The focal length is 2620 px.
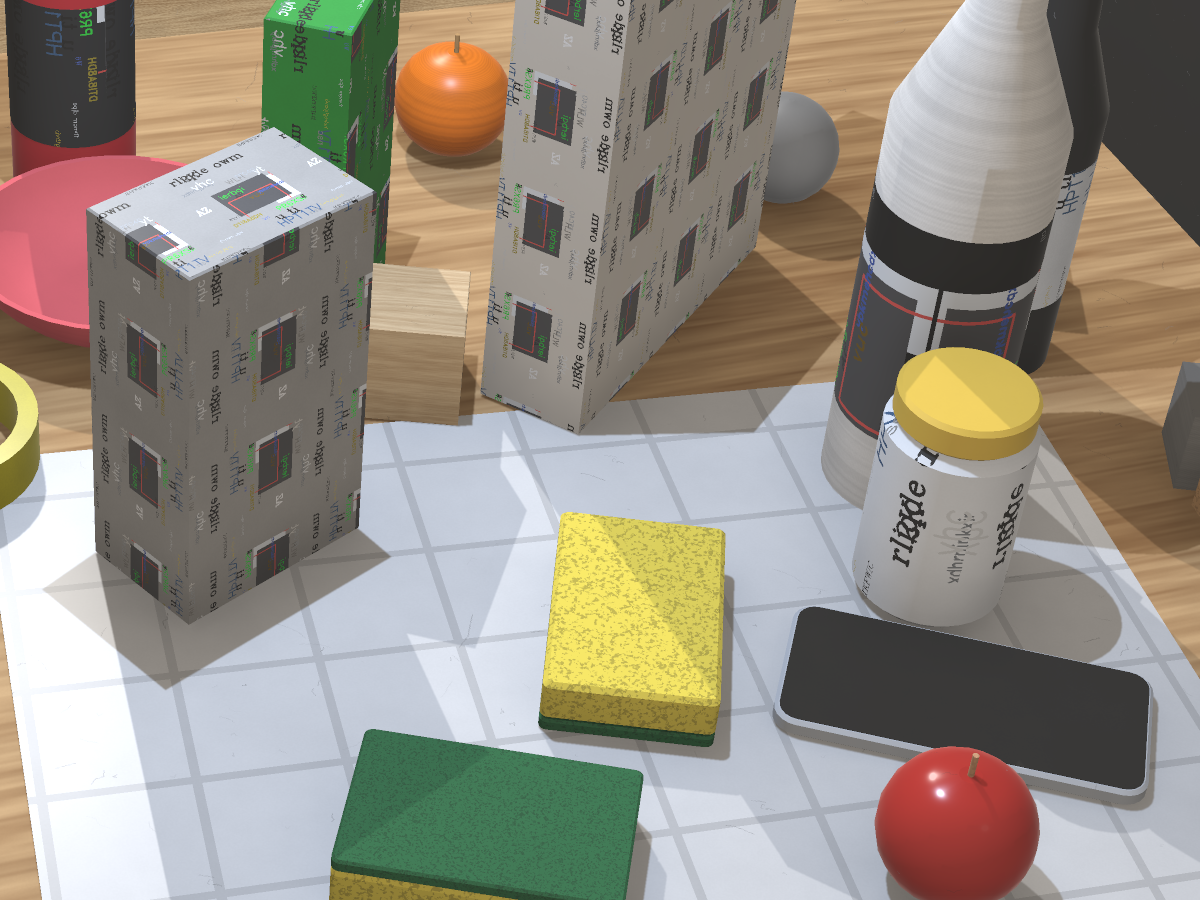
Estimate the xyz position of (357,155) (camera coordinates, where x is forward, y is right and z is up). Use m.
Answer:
(1.147, -0.106, 0.129)

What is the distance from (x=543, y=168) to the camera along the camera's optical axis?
1.113 metres

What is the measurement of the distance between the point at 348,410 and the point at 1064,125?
31.2 cm

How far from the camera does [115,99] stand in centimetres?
125.2

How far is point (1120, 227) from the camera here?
53.85 inches

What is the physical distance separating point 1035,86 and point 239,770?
16.17 inches

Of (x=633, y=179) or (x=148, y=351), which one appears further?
(x=633, y=179)

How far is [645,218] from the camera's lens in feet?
3.795

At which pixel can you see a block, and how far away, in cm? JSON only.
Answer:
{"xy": [416, 343], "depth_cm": 115.2}

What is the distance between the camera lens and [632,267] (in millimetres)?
1165

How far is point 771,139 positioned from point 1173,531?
0.274m

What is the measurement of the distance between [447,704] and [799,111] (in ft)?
1.377

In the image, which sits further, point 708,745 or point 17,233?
point 17,233

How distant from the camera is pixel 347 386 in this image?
1062 mm

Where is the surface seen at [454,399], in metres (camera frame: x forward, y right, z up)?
(1.172, -0.065, 0.023)

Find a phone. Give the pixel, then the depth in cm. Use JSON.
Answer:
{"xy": [966, 702], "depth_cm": 106.1}

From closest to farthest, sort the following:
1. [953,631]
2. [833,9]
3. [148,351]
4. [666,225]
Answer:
1. [148,351]
2. [953,631]
3. [666,225]
4. [833,9]

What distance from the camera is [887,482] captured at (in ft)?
3.518

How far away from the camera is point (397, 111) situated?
133.9 centimetres
